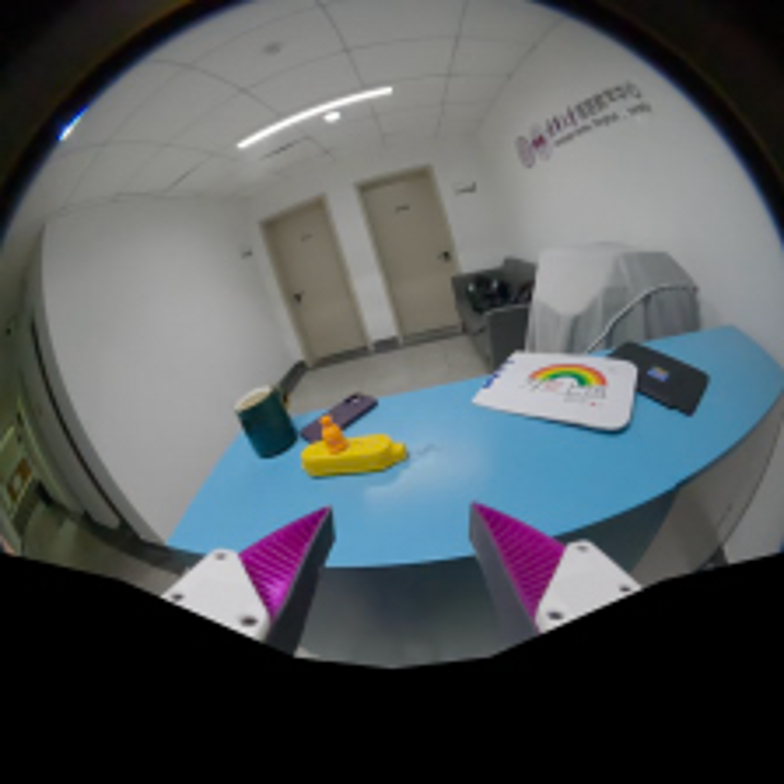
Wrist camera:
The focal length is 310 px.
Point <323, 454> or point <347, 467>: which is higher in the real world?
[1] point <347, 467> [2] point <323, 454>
[2]
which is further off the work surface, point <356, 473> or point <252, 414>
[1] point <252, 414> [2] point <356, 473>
[1]
